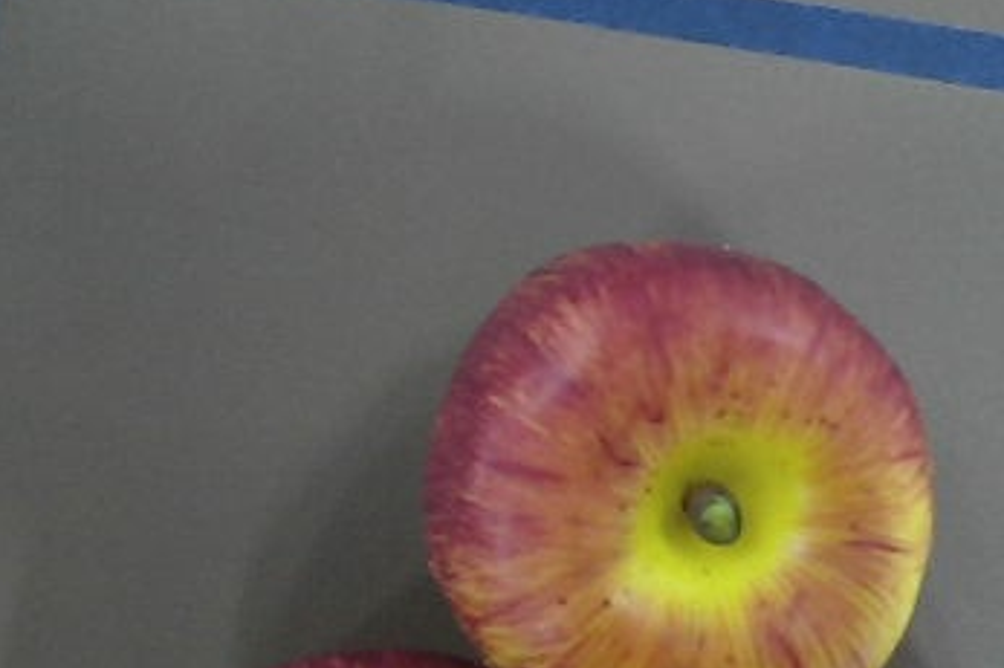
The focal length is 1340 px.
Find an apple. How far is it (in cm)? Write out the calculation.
Position in the image: (678, 475)
Endpoints: (430, 466), (930, 482)
Size in the image = √((930 − 430)² + (482 − 466)²) = 500 px
True size ≈ 6.3 cm
Depth = focal length × true size / size in the image = 1340 × 6.3 / 500 = 16.9 cm
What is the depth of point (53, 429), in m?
0.212
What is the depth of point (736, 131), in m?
0.226
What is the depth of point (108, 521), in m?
0.213
